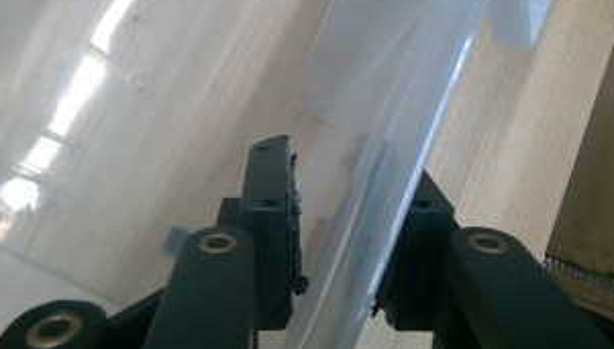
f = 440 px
the depth at pixel <329, 3>, in mm?
Answer:
~178 mm.
the depth at pixel <66, 205>, in mm?
Answer:
~151 mm.
the depth at pixel <545, 250>, in mm?
Answer:
~188 mm.
the depth at pixel <608, 209>, in mm?
Answer:
~182 mm.
the depth at pixel <561, 27>, in mm?
Answer:
~196 mm.
the depth at pixel <337, 160>, in mm?
Answer:
~169 mm.
